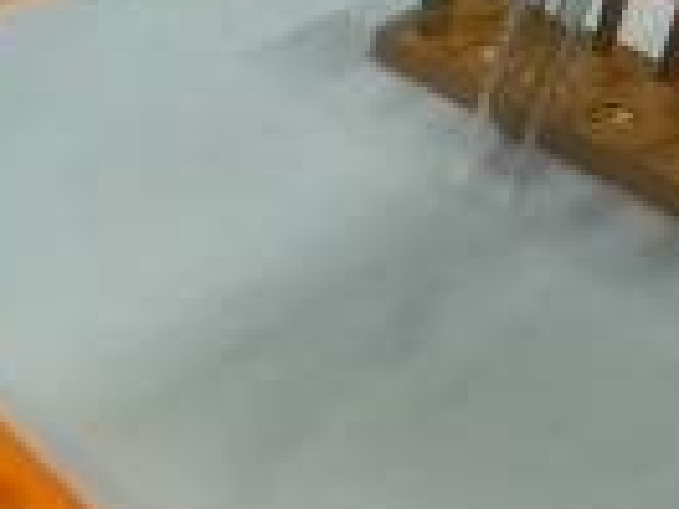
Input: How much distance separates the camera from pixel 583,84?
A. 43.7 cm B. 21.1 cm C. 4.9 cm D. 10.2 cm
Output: A
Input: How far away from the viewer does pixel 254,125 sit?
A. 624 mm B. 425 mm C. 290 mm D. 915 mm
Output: B
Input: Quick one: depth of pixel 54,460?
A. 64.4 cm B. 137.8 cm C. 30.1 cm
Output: C
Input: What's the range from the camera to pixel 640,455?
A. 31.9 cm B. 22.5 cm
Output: A
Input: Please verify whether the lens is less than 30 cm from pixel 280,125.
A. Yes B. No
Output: B
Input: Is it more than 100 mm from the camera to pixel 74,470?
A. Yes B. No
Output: A
